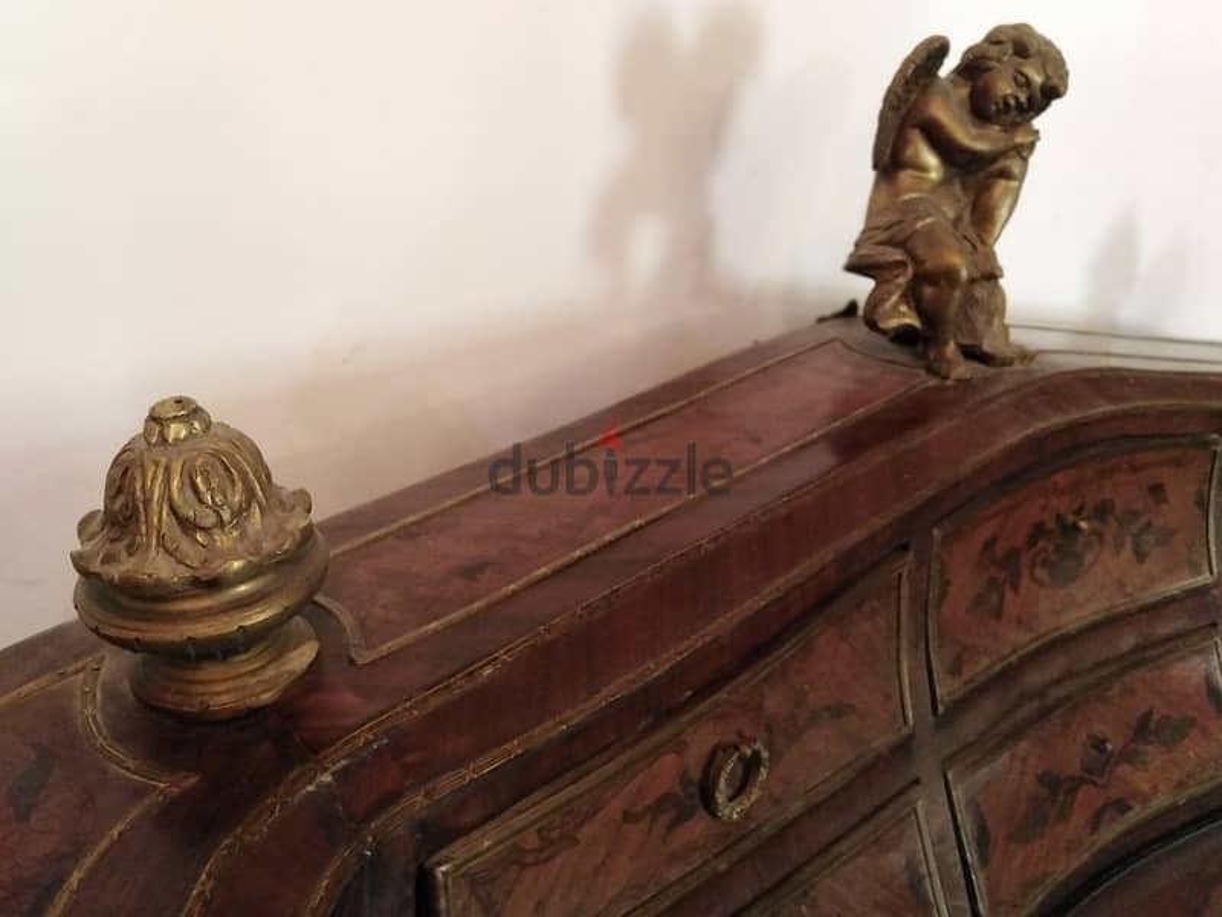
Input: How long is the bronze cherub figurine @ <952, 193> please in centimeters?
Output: approximately 14.9 centimeters
